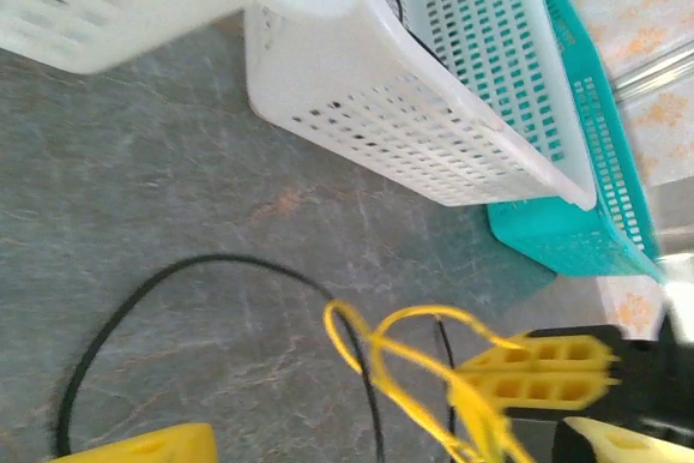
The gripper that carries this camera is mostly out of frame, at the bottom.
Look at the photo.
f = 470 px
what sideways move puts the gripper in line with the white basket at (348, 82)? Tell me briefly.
Maybe 16 millimeters left.
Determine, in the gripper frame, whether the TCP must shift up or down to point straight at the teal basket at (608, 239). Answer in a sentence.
Shift down.
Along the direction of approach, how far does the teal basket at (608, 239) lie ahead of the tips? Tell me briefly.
279 millimeters in the pointing direction.
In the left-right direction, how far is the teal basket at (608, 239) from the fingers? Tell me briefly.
Estimate: 177 millimeters right.
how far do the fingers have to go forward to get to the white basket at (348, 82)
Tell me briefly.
Roughly 142 millimeters.
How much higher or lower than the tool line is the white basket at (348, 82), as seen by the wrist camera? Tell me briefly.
Should be 57 millimeters up.
